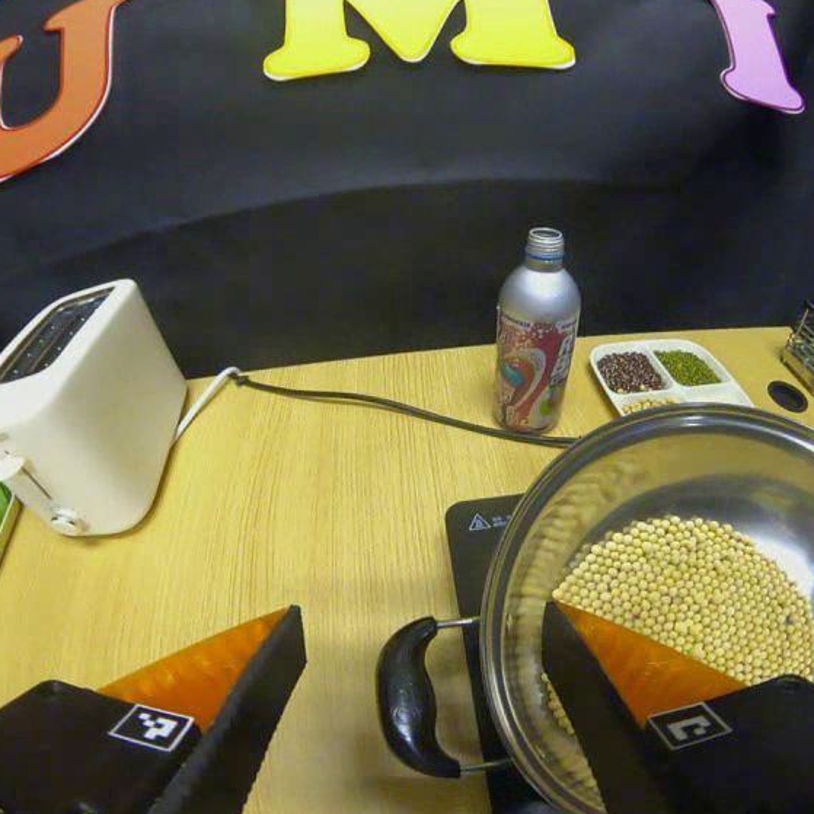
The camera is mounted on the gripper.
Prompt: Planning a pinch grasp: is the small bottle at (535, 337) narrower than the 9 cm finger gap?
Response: yes

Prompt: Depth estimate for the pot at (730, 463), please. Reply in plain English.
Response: I'd say 22.1 cm.

